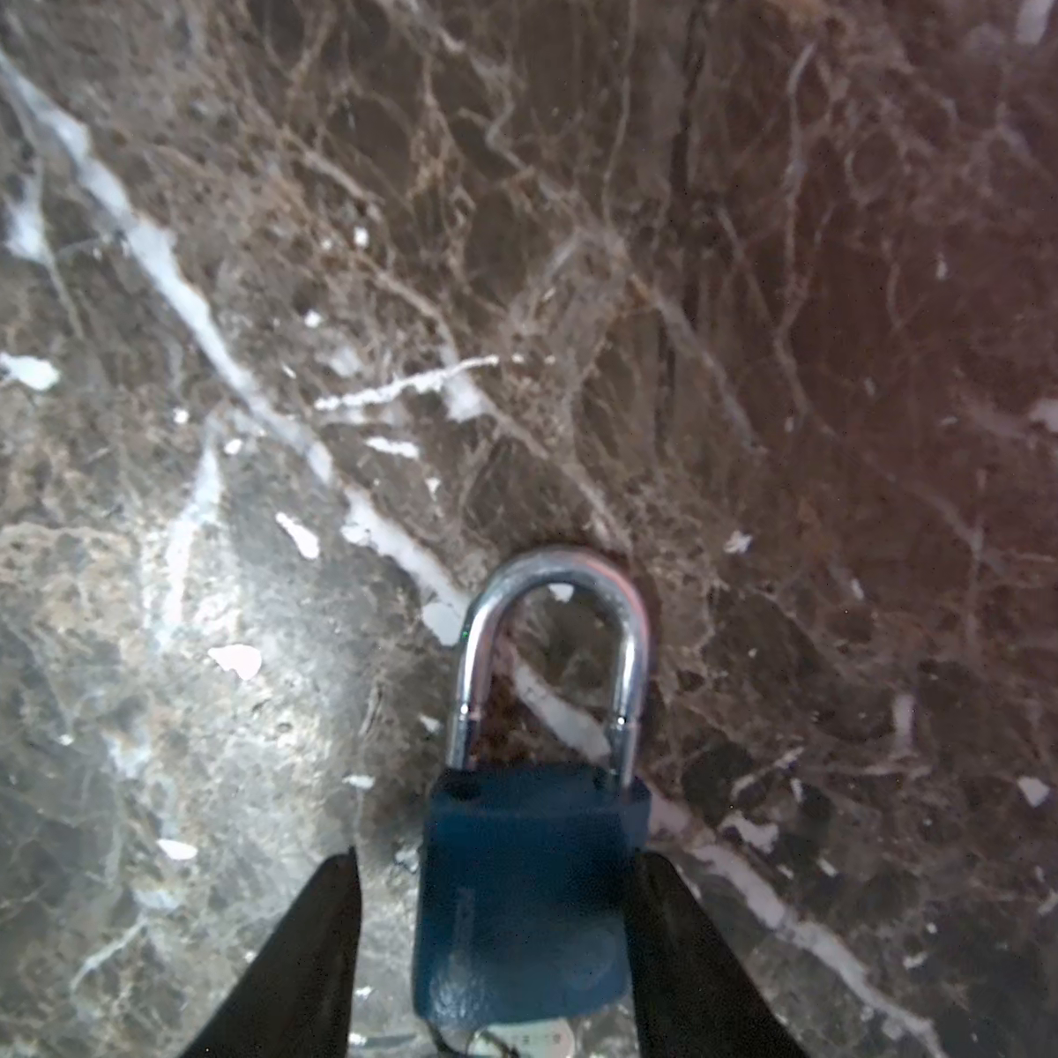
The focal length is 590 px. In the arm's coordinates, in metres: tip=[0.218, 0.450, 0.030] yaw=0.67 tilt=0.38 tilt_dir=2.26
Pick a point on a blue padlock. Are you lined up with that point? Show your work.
Blue padlock: pixel (527, 889)
Spot straight below the gripper: (479, 887)
Offset right in the image ≈ 0.008 m
Offset up in the image ≈ 0.001 m
Image right, in the arm's axes = (cos(yaw), sin(yaw)) = (cos(0.67), sin(0.67)) = (0.784, 0.621)
Image up, in the arm's axes = (-sin(yaw), cos(yaw)) = (-0.621, 0.784)
Move = offset right × image right + offset up × image up = 0.008 × (0.784, 0.621) + 0.001 × (-0.621, 0.784) = (0.006, 0.006) m
Target = tip + move = (0.218, 0.450) + (0.006, 0.006) = (0.224, 0.456) m
Distance to move = √(0.006² + 0.006²) = 0.008 m
Lined up (within 0.02 m)? 0.008 < 0.02, so yes
